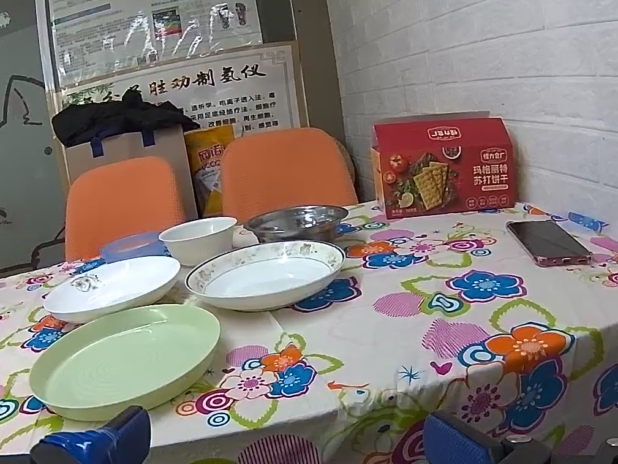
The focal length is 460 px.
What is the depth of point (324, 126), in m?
1.69
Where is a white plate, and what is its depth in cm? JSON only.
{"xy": [269, 274], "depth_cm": 55.2}
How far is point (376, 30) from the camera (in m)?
1.13
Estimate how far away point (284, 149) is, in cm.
125.9
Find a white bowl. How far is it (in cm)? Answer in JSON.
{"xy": [194, 241], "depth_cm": 61.4}
